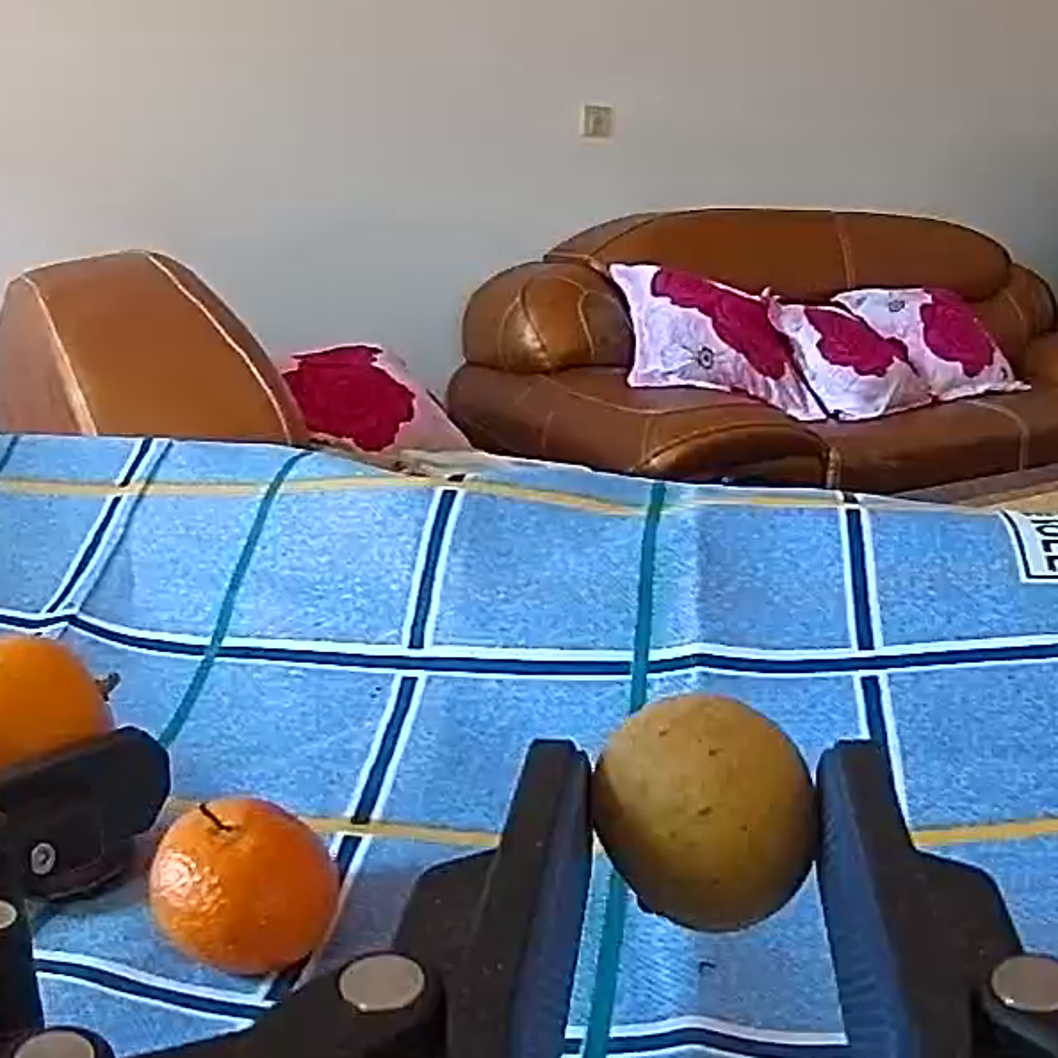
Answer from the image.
the pear located at column 709, row 813 breadth	2.3 cm
measured depth of the pear located at column 709, row 813	11.0 cm
